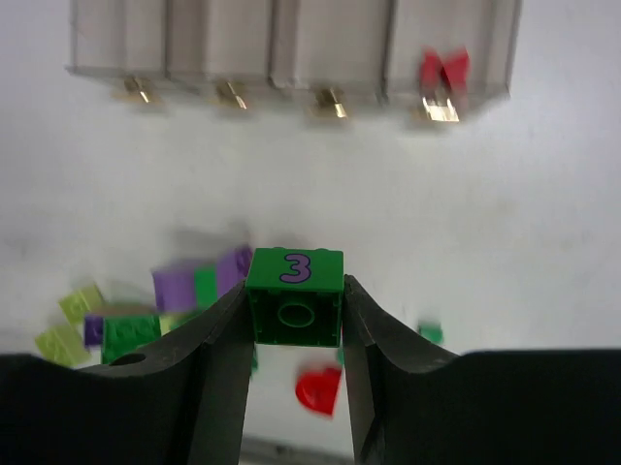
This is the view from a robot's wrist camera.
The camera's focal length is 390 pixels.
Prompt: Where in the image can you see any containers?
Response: 292,44

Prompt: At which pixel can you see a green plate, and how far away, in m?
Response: Green plate not found.

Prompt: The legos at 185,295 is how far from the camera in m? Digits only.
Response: 0.314

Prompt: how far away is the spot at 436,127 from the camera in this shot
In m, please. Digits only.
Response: 0.308

